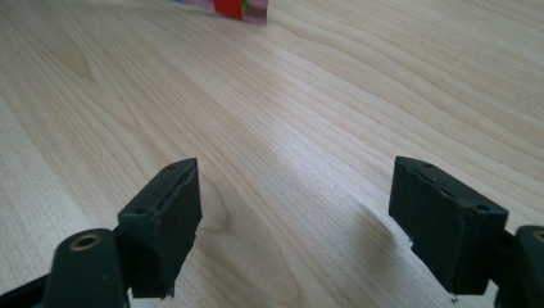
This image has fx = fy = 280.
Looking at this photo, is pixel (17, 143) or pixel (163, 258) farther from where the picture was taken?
pixel (17, 143)
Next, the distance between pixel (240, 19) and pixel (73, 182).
5.2 inches
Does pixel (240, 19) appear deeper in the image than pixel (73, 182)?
yep
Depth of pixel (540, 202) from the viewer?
4.5 inches
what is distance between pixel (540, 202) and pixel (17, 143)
9.1 inches
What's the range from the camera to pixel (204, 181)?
4.7 inches
